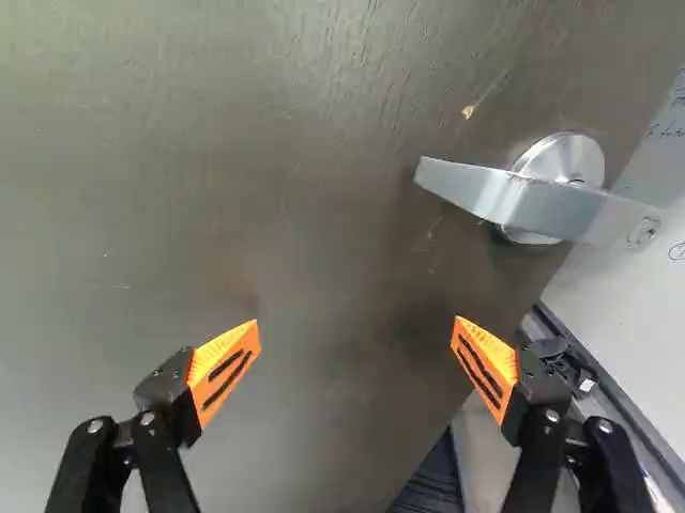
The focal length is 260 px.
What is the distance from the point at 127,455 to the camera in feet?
0.33

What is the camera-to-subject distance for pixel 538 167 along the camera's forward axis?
0.630 ft

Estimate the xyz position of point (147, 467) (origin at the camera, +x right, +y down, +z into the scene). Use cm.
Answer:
(-7.1, 7.0, 8.6)

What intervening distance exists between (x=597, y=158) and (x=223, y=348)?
30.1cm

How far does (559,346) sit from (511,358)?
23.68 inches

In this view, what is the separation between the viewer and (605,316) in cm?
55.6

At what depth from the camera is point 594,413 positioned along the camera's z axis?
482 millimetres

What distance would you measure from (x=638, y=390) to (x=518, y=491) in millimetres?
625

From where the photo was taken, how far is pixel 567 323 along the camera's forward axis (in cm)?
65.7

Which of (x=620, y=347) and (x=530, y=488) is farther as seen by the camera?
(x=620, y=347)

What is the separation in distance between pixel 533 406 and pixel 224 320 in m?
0.19

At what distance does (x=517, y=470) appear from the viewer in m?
0.09

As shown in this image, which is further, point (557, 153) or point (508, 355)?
point (557, 153)

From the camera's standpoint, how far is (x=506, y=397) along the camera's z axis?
0.12 meters

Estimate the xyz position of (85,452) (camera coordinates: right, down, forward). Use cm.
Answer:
(-9.6, 6.7, 8.7)

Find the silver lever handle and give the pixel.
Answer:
[504,198]

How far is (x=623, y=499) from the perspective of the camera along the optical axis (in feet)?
0.24

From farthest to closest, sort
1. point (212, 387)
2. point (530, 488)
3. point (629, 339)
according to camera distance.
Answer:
point (629, 339) → point (212, 387) → point (530, 488)
